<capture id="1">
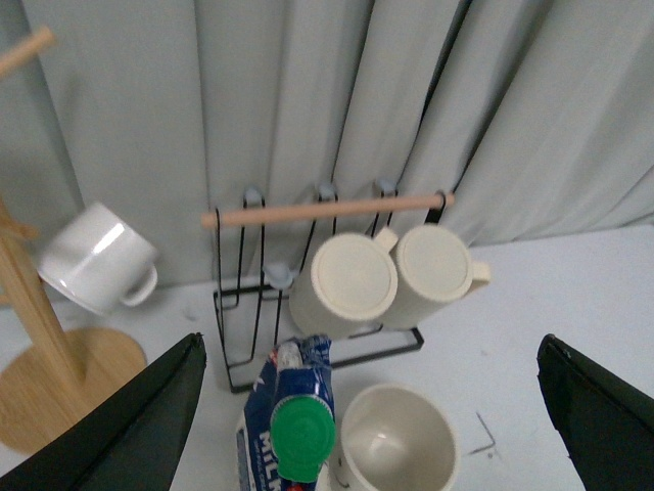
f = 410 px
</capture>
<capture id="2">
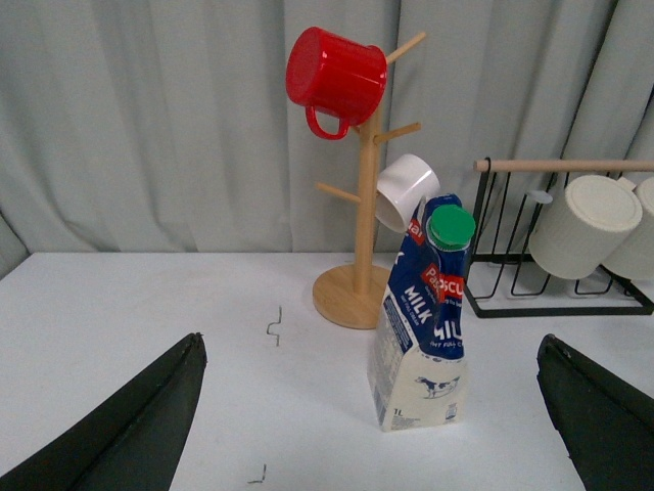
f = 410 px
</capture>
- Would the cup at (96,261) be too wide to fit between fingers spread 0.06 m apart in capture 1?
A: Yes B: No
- A
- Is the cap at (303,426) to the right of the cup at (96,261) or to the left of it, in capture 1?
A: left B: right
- B
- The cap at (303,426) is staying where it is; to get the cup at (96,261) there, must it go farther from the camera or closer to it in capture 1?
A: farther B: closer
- B
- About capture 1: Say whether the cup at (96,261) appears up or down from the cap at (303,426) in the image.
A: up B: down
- A
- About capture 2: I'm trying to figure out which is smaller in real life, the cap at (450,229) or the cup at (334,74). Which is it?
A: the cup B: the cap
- B
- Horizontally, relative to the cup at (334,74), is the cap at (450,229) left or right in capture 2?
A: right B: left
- A
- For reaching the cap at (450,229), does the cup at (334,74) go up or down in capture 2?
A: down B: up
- A
